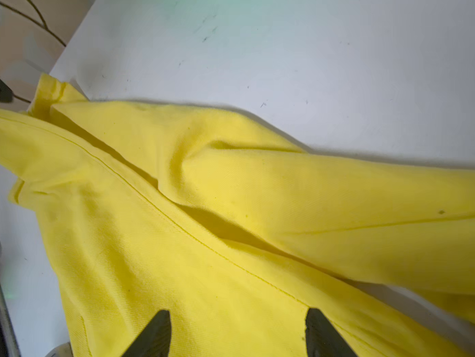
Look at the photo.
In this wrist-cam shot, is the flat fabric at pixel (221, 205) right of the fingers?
No
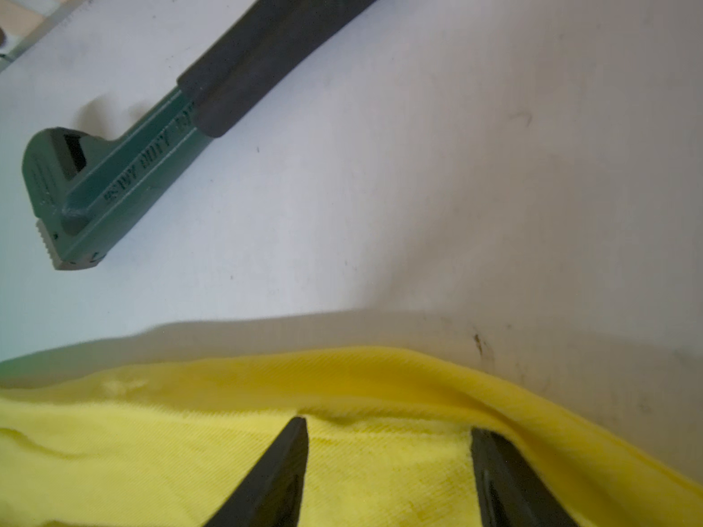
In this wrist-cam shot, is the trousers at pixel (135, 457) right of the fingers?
No
